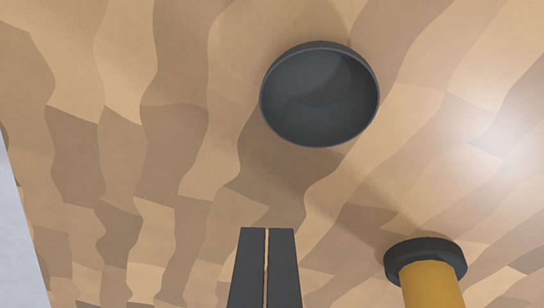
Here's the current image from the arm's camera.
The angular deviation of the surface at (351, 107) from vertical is 40°.
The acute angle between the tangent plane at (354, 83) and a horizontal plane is 40°.
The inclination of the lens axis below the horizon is 47°.
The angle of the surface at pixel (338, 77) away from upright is 90°.
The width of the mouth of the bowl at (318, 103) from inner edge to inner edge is 3.1 inches.
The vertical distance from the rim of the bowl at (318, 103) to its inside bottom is 1.2 inches.
